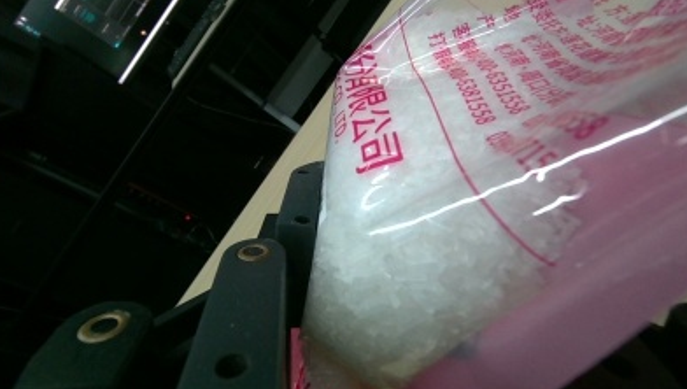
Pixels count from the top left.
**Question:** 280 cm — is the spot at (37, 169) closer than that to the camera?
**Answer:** yes

